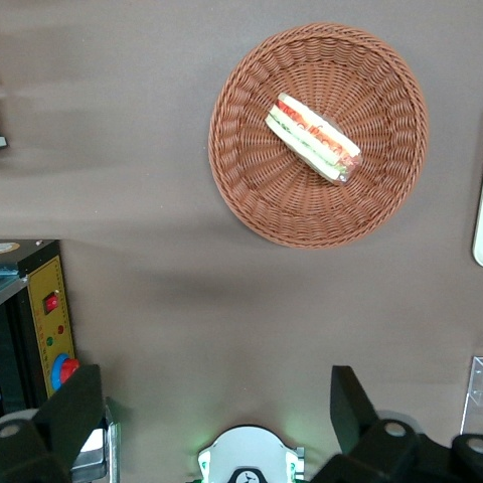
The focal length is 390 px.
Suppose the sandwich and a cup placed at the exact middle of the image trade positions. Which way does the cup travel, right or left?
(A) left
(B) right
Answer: (B)
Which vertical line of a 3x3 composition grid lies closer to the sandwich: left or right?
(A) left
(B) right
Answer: (B)
